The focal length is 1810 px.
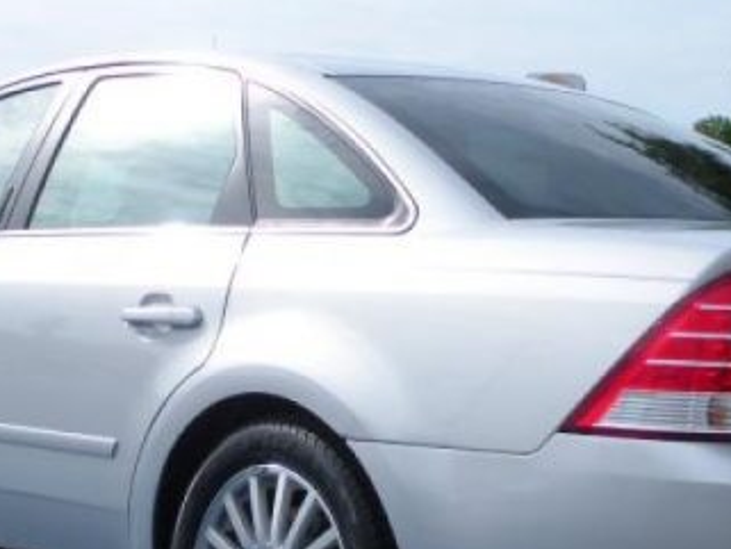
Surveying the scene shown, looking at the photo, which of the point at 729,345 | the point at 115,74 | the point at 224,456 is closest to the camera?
the point at 729,345

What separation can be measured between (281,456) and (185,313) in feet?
1.57

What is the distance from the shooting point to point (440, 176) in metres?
4.07

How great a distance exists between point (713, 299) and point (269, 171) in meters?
1.33

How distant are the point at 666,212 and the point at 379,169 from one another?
0.69 metres

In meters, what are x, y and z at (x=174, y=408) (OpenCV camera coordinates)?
(-0.44, 0.31, 4.20)

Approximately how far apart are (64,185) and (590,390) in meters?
2.00

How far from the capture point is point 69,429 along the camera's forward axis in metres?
4.50

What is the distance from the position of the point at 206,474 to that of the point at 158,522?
0.85ft

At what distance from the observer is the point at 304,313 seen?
13.1 ft

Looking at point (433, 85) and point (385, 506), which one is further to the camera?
point (433, 85)

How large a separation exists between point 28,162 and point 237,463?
1.45 metres

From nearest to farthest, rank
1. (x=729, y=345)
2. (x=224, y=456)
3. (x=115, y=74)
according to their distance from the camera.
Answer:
(x=729, y=345) < (x=224, y=456) < (x=115, y=74)

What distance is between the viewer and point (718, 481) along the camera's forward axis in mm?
3331

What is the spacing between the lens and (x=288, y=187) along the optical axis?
4.33m

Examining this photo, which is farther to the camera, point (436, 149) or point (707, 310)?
point (436, 149)

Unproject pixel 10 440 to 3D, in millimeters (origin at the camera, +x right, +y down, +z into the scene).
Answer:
(-909, 423, 4676)

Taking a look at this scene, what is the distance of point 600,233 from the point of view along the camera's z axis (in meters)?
3.76

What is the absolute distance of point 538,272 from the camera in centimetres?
365

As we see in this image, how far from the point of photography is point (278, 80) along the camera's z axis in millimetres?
4538

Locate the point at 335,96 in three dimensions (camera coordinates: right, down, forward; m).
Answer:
(-0.07, -0.43, 4.40)

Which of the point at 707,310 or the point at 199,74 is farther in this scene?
the point at 199,74

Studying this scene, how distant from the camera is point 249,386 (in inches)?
158
